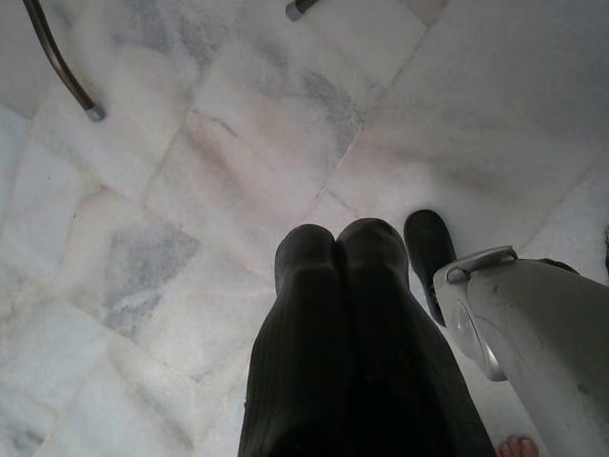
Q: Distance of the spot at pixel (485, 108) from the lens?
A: approx. 55.7 centimetres
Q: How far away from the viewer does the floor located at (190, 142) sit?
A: approx. 63.4 centimetres
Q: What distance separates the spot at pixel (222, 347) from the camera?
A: approx. 66.6 centimetres
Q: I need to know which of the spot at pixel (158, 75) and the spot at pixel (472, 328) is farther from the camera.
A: the spot at pixel (158, 75)
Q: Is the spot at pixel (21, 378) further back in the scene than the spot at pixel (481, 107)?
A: yes
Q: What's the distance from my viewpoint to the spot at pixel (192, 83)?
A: approx. 62.1 centimetres
